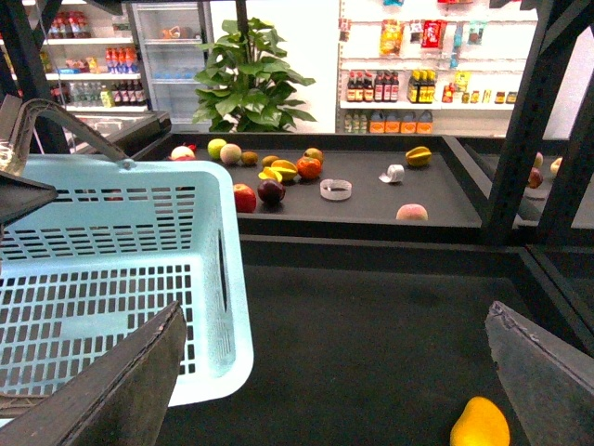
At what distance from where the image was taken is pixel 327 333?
67.5 centimetres

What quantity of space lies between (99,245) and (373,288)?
522 millimetres

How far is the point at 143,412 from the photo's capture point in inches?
3.09

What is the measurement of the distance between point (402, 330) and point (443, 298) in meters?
0.133

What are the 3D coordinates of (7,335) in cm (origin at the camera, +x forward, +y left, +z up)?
(46.0, 36.4, -13.6)

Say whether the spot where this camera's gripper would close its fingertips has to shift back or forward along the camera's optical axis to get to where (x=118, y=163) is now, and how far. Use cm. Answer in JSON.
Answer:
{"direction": "forward", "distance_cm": 31.7}

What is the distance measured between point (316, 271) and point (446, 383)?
347 millimetres

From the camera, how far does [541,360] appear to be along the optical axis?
7.8 centimetres

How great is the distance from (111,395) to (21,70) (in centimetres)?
92.1

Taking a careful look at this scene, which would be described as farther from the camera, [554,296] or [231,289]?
[554,296]

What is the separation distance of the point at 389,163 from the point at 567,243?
2.197ft

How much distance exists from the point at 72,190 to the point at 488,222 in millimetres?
766

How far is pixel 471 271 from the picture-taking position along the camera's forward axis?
0.807 meters

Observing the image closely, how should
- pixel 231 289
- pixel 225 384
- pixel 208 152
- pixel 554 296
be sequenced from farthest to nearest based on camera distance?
1. pixel 208 152
2. pixel 554 296
3. pixel 231 289
4. pixel 225 384

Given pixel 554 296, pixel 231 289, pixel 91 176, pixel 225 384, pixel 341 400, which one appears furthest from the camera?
pixel 554 296

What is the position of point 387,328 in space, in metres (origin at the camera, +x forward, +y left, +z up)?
(0.682, -0.167, -0.187)

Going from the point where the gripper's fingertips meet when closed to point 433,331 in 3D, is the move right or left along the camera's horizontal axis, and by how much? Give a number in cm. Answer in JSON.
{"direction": "right", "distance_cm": 24.2}

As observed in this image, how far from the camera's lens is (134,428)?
0.075 meters

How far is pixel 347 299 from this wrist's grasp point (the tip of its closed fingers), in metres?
0.667

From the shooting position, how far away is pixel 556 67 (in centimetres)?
62.0

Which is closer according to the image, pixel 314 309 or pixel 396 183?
pixel 314 309

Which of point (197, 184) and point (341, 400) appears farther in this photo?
point (341, 400)

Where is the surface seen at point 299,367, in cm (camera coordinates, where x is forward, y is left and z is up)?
(61.4, -0.3, -23.3)

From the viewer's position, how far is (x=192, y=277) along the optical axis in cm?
53.6

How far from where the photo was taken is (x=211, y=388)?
0.998 ft

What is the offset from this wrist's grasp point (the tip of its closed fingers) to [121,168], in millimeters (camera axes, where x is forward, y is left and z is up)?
(319, 209, 90)

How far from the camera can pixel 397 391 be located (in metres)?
0.572
